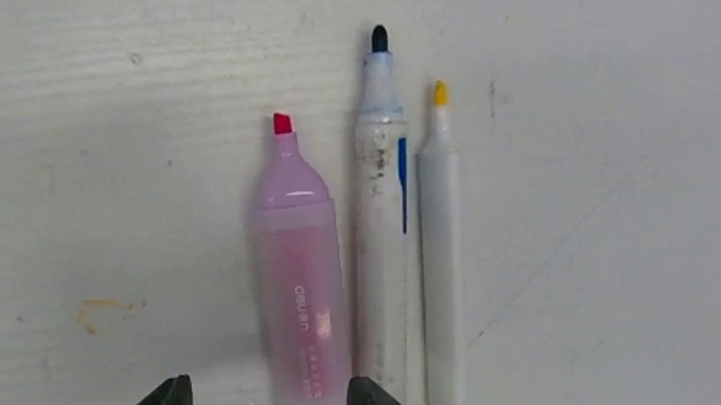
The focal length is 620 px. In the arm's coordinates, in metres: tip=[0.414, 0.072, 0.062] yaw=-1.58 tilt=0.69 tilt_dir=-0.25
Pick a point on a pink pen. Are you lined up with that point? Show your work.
Pink pen: at (299, 280)
Where the gripper would land, going straight down: (241, 317)
Offset right in the image ≈ 0.017 m
Offset up in the image ≈ 0.012 m
Image right, in the arm's axes = (cos(yaw), sin(yaw)) = (cos(-1.58), sin(-1.58)) = (-0.009, -1.000)
Image up, in the arm's axes = (-sin(yaw), cos(yaw)) = (1.000, -0.009)
Move = offset right * image right + offset up * image up = 0.017 * (-0.009, -1.000) + 0.012 * (1.000, -0.009) = (0.012, -0.017) m
New position = tip + move = (0.414, 0.072) + (0.012, -0.017) = (0.426, 0.055) m
Distance to move = sqrt(0.012^2 + (-0.017)^2) = 0.021 m
Lined up (within 0.02 m)? 0.021 >= 0.02, so no
